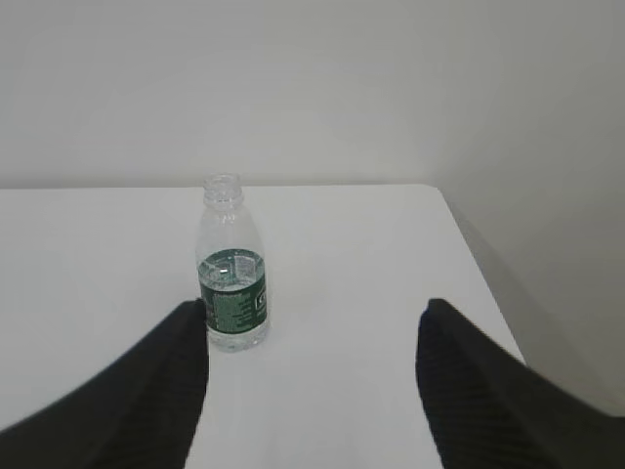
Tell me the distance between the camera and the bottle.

I'd estimate 15.4 inches.

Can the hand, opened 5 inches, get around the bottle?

Yes.

